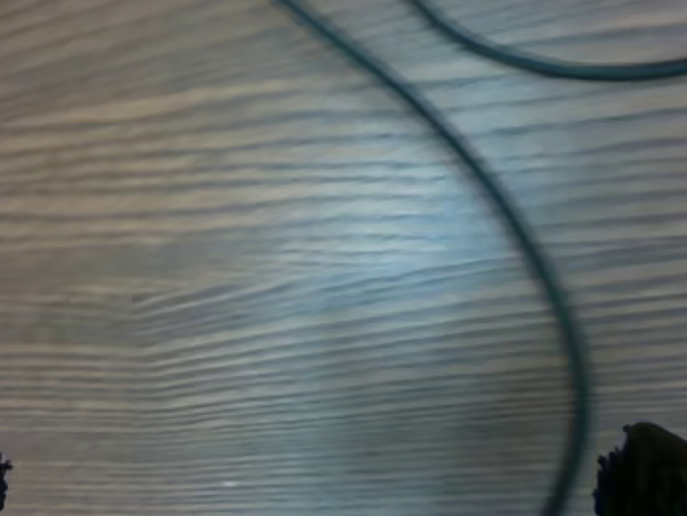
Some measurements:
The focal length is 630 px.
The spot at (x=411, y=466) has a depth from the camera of 20.9 centimeters.
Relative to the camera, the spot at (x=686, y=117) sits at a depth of 19.4 centimeters.
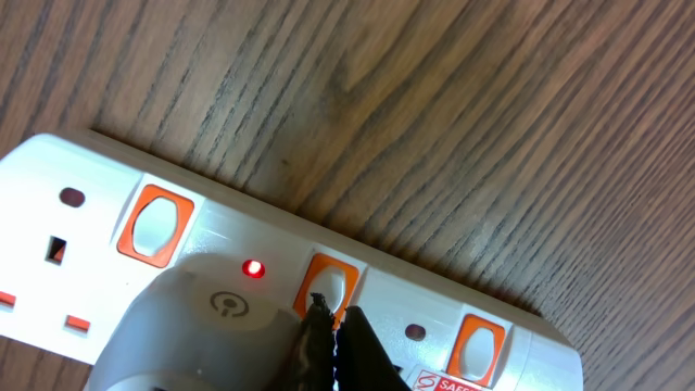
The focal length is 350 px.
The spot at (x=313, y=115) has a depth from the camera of 11.7 centimeters.
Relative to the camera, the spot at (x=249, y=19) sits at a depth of 11.0 centimeters.
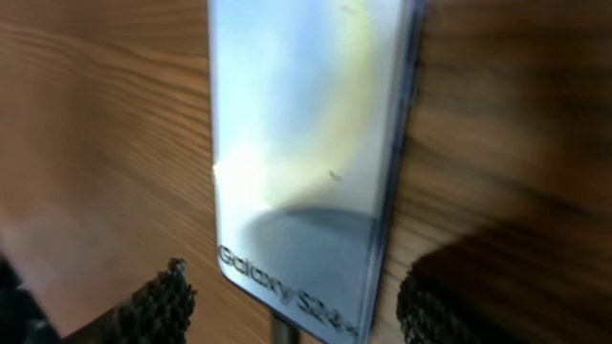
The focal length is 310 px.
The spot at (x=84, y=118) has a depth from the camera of 21.7 centimeters.
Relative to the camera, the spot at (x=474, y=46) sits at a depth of 7.3 centimeters.
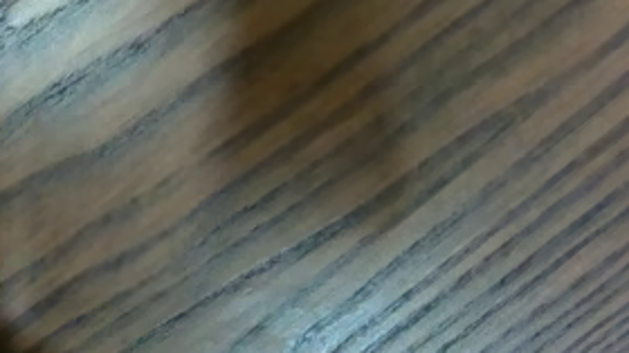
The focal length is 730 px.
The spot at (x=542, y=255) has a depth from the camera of 13.5 centimeters.
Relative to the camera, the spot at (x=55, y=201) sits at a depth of 11.6 centimeters.
